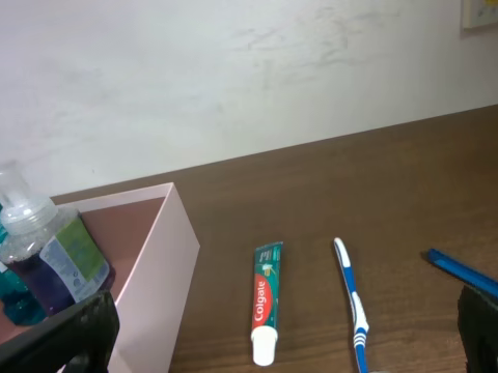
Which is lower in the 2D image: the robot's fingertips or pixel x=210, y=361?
Pixel x=210, y=361
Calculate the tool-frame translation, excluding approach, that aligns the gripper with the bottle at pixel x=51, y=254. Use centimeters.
Left by 20.9 centimeters and down by 11.4 centimeters
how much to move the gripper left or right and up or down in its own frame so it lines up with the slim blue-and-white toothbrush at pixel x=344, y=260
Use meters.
Right by 0.063 meters and down by 0.129 meters
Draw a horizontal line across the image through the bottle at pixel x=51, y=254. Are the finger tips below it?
Yes
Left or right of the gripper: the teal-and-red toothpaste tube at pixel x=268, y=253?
Left
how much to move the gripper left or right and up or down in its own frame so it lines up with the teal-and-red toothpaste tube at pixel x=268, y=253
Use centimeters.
Left by 1.2 centimeters and down by 14.3 centimeters
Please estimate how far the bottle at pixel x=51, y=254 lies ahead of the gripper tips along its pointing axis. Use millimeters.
Approx. 179 millimeters
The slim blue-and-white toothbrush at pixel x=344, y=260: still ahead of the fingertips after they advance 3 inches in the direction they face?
Yes
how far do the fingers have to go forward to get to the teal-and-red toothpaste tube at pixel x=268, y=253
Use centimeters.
Approx. 22.3 centimeters
